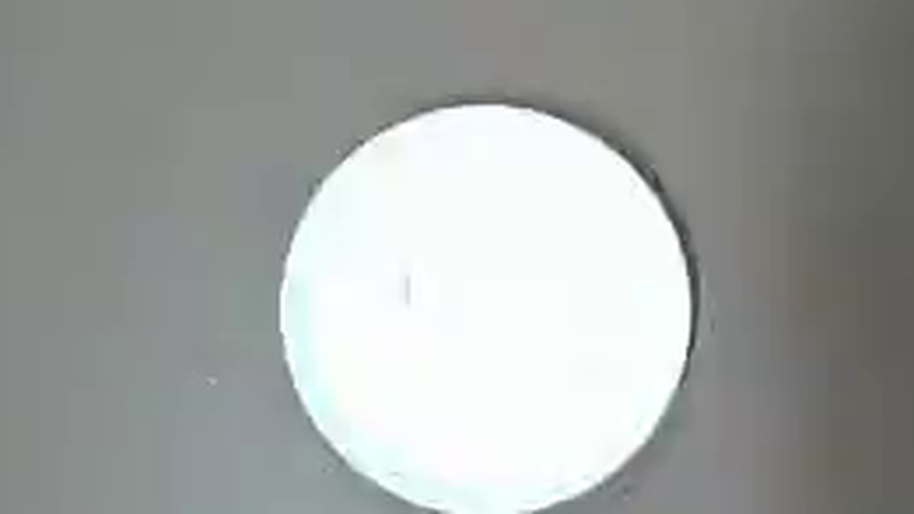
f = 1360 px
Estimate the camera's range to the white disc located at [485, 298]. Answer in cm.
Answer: 62 centimetres
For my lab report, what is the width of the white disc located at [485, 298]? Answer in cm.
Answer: 18 centimetres
